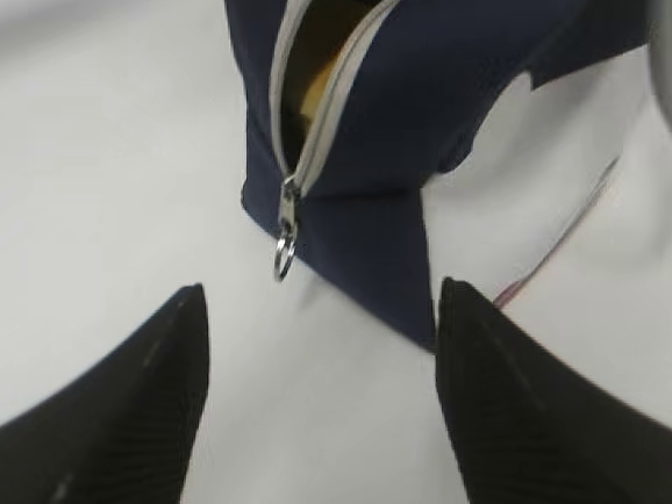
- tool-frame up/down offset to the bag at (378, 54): Up 4.4 cm
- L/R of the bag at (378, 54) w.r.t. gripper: Right
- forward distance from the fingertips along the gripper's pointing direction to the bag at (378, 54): 7.0 cm
